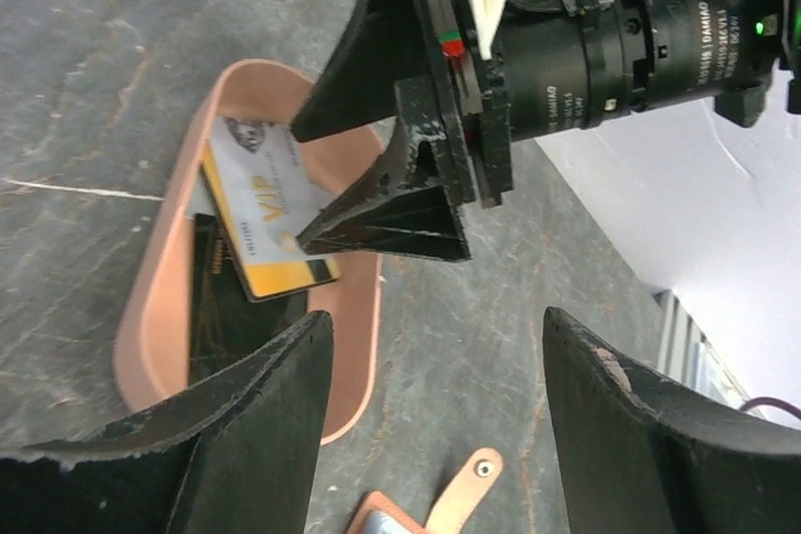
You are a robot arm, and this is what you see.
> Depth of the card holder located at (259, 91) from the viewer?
298 millimeters
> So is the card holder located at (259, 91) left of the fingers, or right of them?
left
